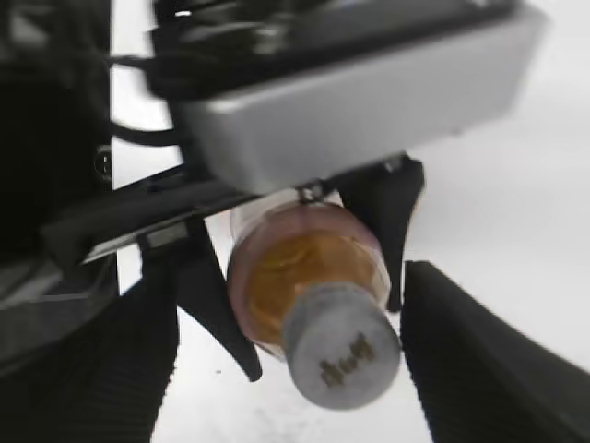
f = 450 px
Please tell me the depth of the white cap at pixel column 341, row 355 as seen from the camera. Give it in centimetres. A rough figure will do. Approximately 11 centimetres.
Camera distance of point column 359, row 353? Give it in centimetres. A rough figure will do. Looks like 11 centimetres.
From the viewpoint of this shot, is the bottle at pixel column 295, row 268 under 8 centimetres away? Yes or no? No.
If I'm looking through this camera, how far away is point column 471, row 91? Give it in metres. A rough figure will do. Its depth is about 0.09 metres.
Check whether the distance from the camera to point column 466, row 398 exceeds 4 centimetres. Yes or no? Yes.
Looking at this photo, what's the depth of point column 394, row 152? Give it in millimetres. I'd estimate 89 millimetres.
